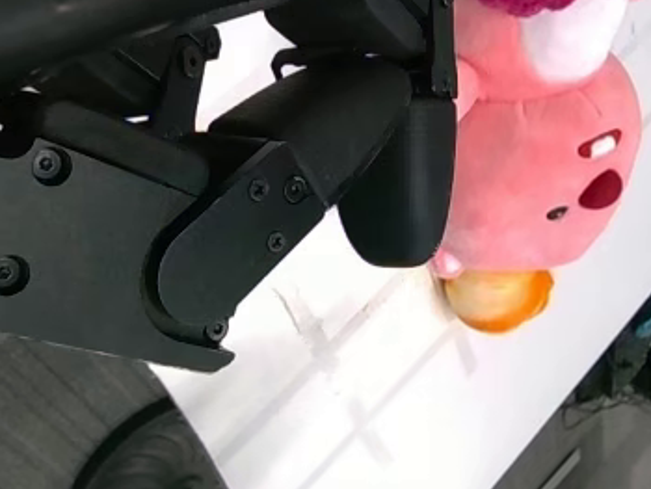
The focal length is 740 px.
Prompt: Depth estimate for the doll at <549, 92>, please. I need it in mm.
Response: It's roughly 302 mm from the lens.

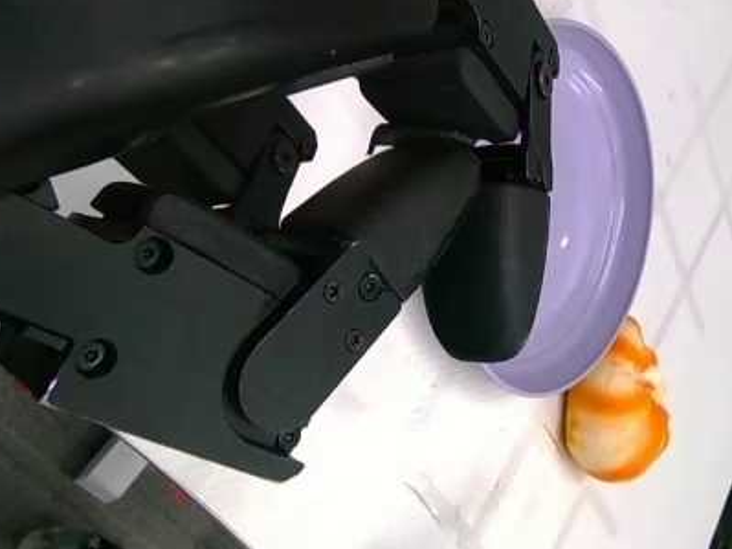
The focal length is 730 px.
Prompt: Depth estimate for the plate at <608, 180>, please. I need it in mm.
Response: It's roughly 455 mm from the lens.

